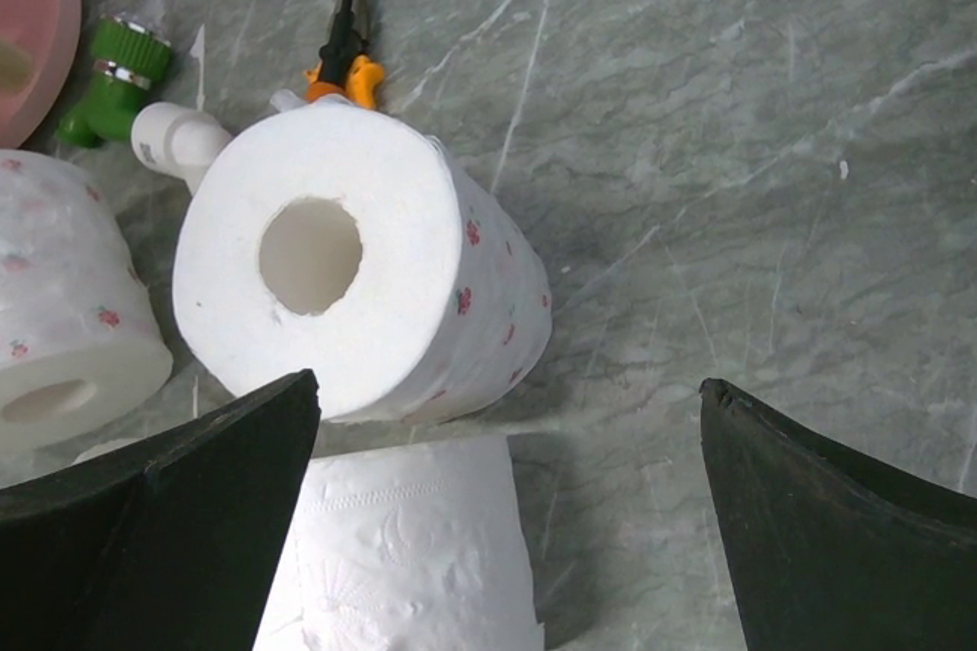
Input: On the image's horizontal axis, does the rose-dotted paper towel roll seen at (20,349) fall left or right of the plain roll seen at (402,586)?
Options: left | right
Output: left
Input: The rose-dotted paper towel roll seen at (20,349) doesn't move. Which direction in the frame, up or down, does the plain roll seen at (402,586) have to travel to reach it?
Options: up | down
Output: up
